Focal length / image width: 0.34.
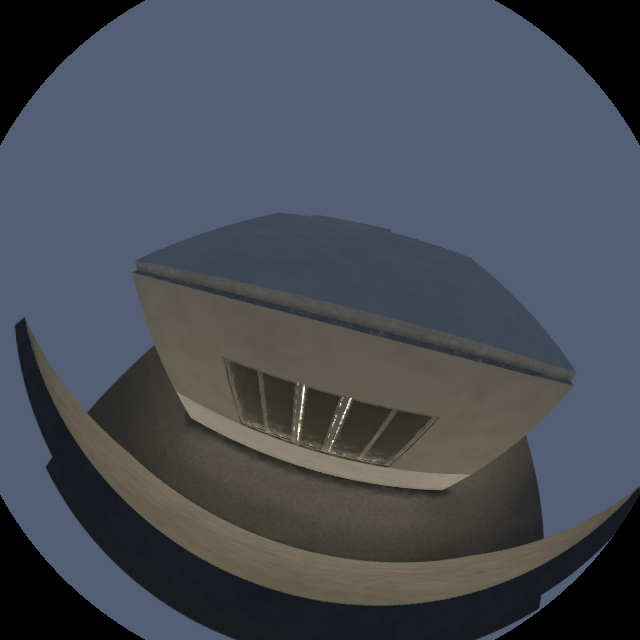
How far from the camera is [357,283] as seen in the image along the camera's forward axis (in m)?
1.55

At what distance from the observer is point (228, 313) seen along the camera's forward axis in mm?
1435

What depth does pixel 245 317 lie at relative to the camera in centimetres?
140.9

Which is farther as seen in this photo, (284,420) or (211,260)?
(284,420)

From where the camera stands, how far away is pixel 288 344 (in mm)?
1429

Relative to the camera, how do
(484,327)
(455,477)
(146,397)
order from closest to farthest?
(484,327) < (455,477) < (146,397)

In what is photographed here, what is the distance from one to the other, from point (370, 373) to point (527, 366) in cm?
123.0

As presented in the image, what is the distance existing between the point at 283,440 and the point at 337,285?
6.336 ft

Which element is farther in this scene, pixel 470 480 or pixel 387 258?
pixel 470 480

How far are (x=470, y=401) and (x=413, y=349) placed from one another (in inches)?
28.49

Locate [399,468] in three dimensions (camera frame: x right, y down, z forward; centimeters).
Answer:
(94.1, 175.8, 207.0)

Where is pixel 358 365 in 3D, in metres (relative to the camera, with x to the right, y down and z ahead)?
(0.246, 0.290, 1.367)

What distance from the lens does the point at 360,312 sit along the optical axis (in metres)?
1.24

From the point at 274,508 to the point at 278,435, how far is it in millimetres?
1133

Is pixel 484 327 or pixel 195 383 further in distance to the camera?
pixel 195 383

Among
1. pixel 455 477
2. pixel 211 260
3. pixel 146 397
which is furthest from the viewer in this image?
pixel 146 397

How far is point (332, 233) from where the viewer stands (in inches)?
116.14

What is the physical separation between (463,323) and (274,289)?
1.28m

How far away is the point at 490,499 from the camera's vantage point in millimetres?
2004

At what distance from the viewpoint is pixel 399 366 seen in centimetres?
128.7

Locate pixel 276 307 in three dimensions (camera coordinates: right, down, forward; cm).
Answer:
(-26.8, -7.7, 133.4)

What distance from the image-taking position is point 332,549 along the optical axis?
65.47 inches

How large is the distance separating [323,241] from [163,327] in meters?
2.00
